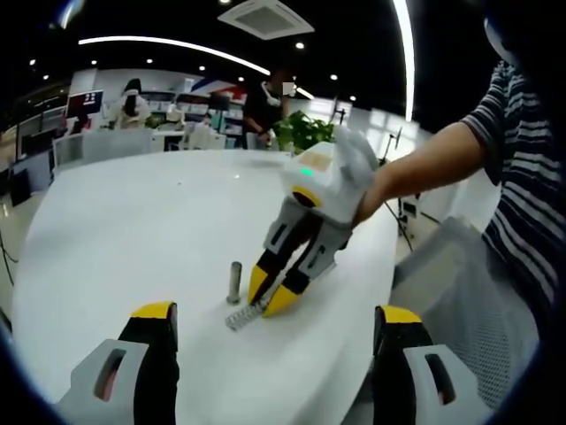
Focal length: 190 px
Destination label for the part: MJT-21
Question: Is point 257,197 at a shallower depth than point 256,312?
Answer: no

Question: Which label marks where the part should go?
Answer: MJT-21

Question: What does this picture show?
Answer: In an office, a person in a striped top uses a hand-held gripper with yellow-tipped fingers to hold a coil over a white table, next to a small upright metal post.

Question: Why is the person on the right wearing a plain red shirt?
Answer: The person's top is not plain red; it is dark with light stripes.

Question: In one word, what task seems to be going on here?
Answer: Assembly

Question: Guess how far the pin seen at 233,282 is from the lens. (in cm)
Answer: The pin seen at 233,282 sits about 18.6 cm away.

